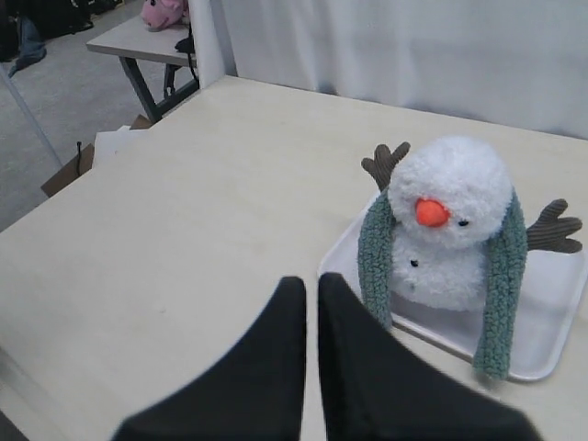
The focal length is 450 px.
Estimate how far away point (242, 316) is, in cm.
52.7
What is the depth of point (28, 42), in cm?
350.0
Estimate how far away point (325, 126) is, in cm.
79.9
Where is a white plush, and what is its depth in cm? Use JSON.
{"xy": [457, 172], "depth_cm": 38.5}
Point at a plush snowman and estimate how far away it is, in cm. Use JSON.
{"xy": [446, 243], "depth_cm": 40.3}
